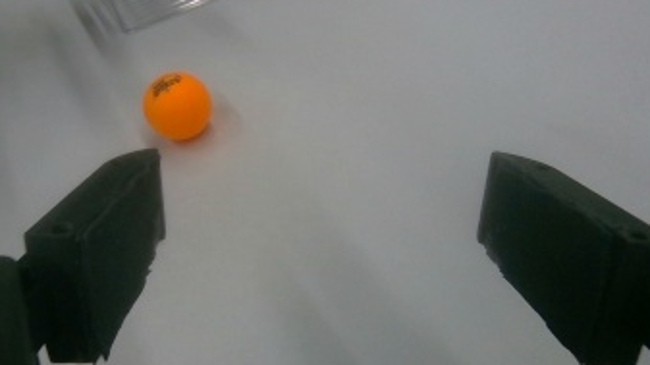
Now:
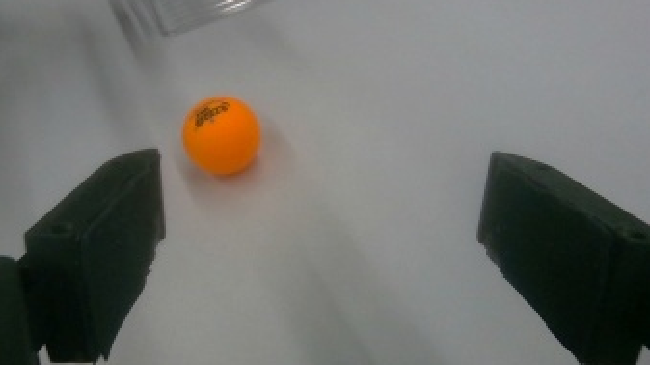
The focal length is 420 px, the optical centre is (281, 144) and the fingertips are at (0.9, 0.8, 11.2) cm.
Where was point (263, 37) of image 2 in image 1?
[217, 29]
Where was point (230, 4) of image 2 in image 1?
[185, 3]
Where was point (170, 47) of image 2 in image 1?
[132, 42]
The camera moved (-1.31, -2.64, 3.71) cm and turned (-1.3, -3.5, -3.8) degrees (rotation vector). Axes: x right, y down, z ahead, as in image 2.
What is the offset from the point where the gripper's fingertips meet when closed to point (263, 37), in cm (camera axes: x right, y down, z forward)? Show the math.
Same point in image 1: (217, 29)
Lens distortion: small
Without the rotation = (217, 29) rotated by (1.3, 3.5, 3.8) degrees = (251, 16)
Shift in y = 16 - 37 = -21 px
Pixels from centre = 16 - 144 = -128 px
Depth = (focal length * move down - pixels from centre * move ahead) / shift = (420 * (-2.64) - (-128) * 3.71) / (-21) = (-1108.8 - (-474.88)) / (-21) = -633.92 / (-21) = 30.2 cm
Right of the camera = (x - centre x) * depth / focal length = (263 - 281) * 30.2 / 420 = -1.3 cm
Down from the camera = (y - centre y) * depth / focal length = (37 - 144) * 30.2 / 420 = -7.7 cm
From the fingertips = (right, down, depth) - fingertips = (-1.3, -7.7, 30.2) - (0.9, 0.8, 11.2) = (-2.2, -8.5, 19.0) cm
Between the fingers? no
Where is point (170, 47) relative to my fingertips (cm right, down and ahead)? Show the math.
Same point in image 1: (132, 42)
Lens distortion: small
Without the rotation = (132, 42) rotated by (1.3, 3.5, 3.8) degrees = (167, 25)
Shift in y = 25 - 47 = -22 px
Pixels from centre = 25 - 144 = -119 px
Depth = (focal length * move down - pixels from centre * move ahead) / shift = (420 * (-2.64) - (-119) * 3.71) / (-22) = (-1108.8 - (-441.49)) / (-22) = -667.31 / (-22) = 30.3 cm
Right of the camera = (x - centre x) * depth / focal length = (170 - 281) * 30.3 / 420 = -8.0 cm
Down from the camera = (y - centre y) * depth / focal length = (47 - 144) * 30.3 / 420 = -7.0 cm
From the fingertips = (right, down, depth) - fingertips = (-8.0, -7.0, 30.3) - (0.9, 0.8, 11.2) = (-8.9, -7.8, 19.1) cm
Between the fingers? no
